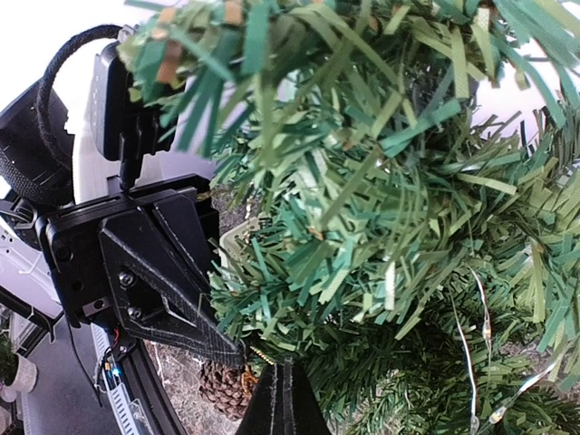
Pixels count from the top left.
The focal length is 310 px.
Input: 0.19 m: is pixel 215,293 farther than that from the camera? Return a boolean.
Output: false
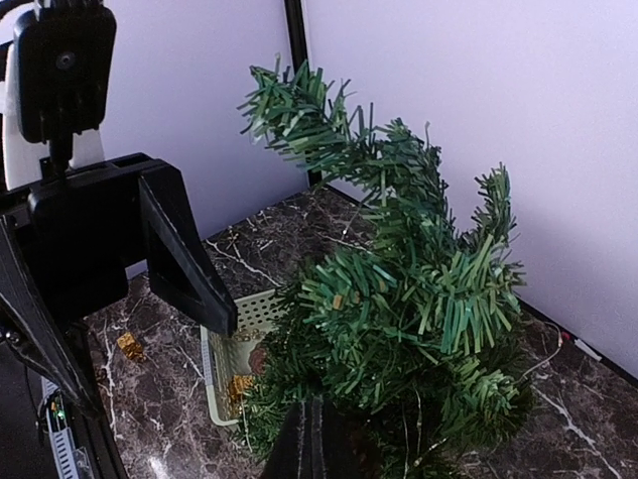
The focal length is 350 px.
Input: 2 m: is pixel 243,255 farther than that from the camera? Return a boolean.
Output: false
